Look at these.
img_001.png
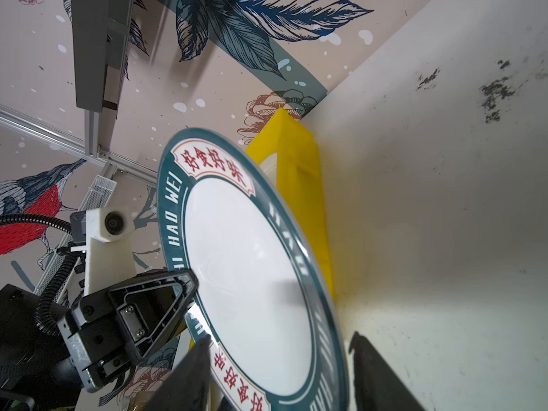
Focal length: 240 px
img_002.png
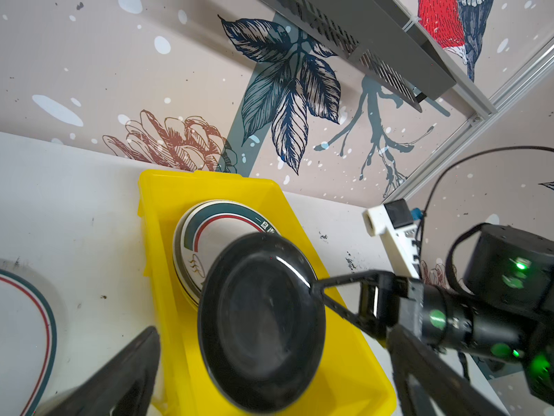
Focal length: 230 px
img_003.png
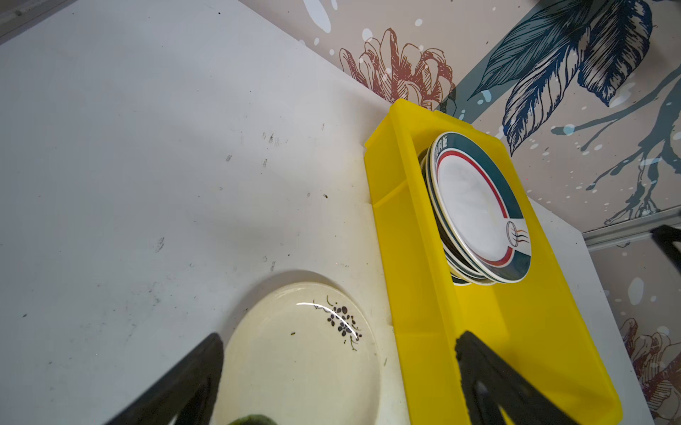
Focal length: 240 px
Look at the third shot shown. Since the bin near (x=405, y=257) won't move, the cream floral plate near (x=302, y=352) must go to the right in the image to meet it.
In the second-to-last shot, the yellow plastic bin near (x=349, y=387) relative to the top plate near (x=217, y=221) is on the right.
